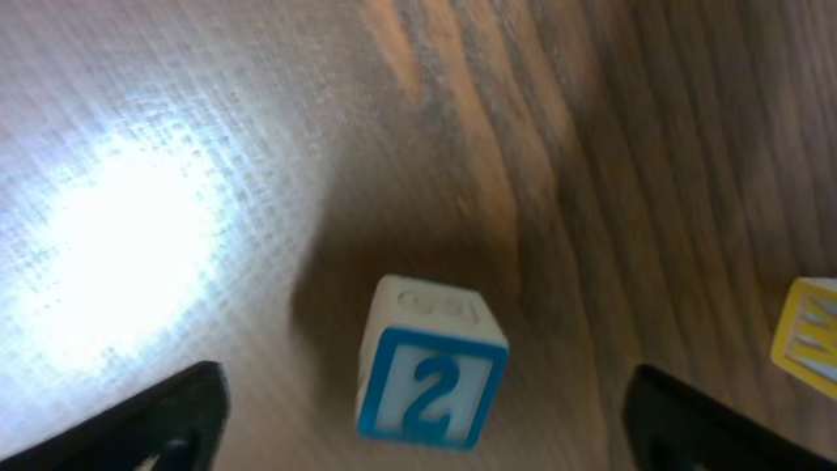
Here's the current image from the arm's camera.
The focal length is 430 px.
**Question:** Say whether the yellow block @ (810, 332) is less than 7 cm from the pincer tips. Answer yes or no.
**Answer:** no

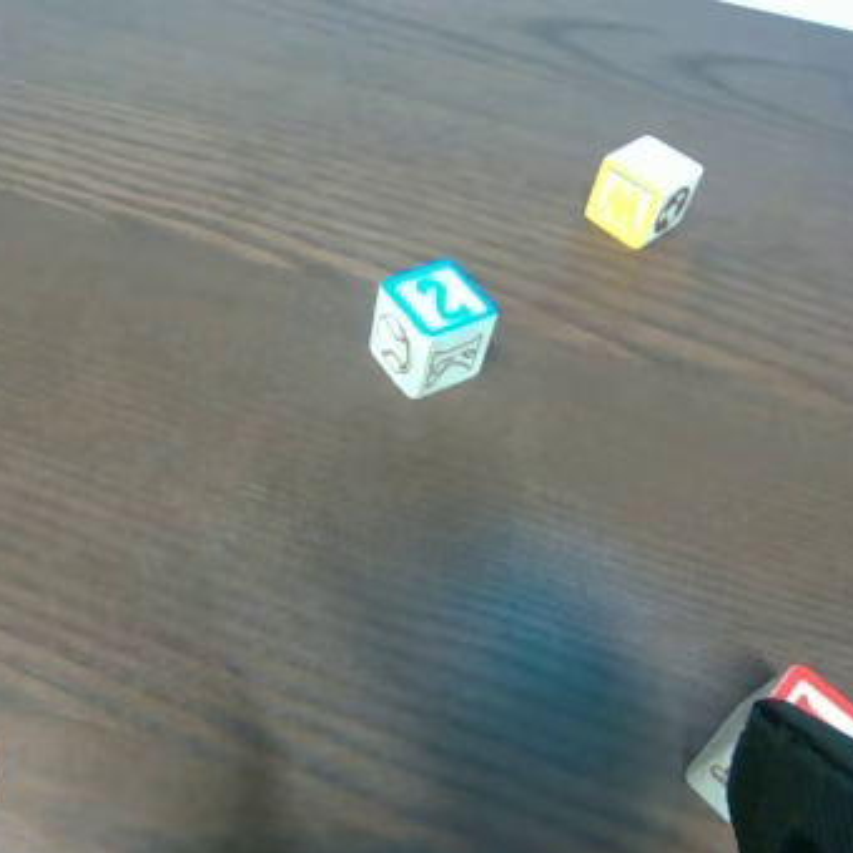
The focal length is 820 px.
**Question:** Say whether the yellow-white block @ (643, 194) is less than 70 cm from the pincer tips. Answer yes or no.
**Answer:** yes

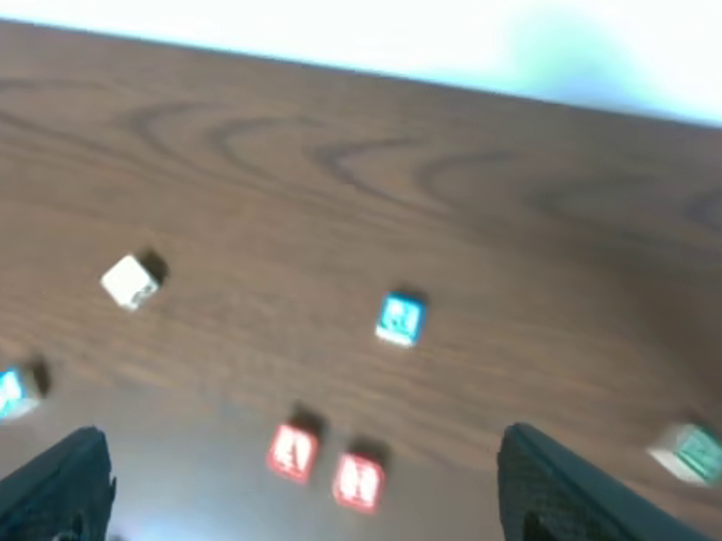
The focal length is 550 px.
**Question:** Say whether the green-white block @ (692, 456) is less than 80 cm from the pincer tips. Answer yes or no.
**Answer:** yes

